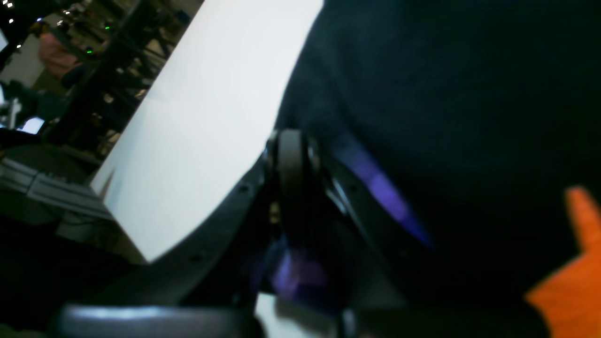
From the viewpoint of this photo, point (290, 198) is 9.3 cm away.
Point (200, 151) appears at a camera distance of 23.0 cm.
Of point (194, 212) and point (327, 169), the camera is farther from point (194, 212).
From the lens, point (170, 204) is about 22.3 cm away.
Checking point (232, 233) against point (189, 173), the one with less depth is point (232, 233).
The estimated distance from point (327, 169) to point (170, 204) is 18.4 cm.
